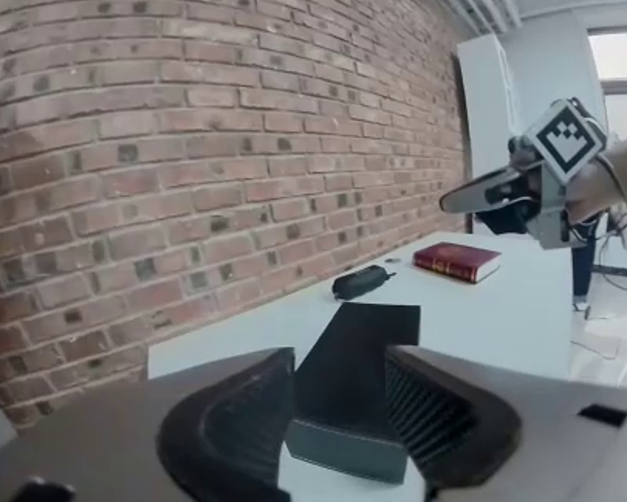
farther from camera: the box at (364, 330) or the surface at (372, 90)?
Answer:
Depth comparison of the box at (364, 330) and the surface at (372, 90): the farther is the surface at (372, 90).
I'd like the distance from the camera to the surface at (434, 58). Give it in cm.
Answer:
The estimated depth of the surface at (434, 58) from the camera is 96cm.
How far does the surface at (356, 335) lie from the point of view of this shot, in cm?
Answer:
From the lens, the surface at (356, 335) is about 28cm away.
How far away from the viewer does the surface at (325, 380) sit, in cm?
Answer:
The distance between the lens and the surface at (325, 380) is 22cm.
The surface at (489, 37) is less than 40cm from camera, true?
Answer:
no
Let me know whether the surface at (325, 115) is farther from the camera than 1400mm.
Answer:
no
